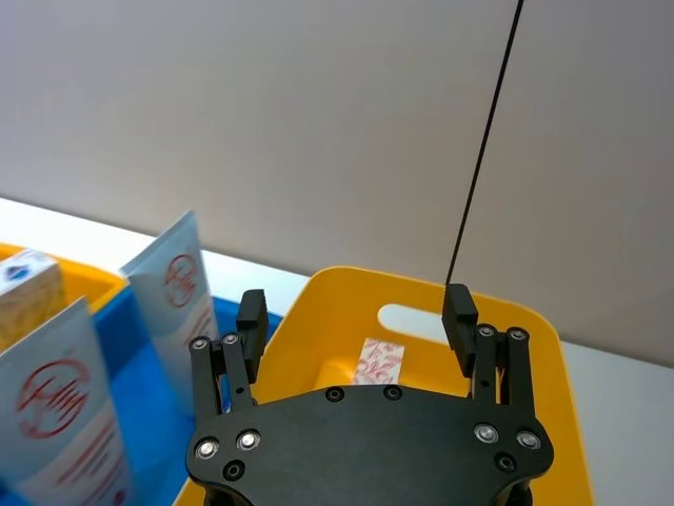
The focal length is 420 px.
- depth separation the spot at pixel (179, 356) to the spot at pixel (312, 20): 3 in.
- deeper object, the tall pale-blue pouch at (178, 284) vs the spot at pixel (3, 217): The spot at pixel (3, 217).
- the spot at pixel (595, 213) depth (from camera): 15 in.
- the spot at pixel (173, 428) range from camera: 14 in.
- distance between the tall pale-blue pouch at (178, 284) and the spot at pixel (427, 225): 11 in.
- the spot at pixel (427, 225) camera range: 18 in.
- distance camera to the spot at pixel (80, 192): 23 in.
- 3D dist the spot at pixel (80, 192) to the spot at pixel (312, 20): 17 in.
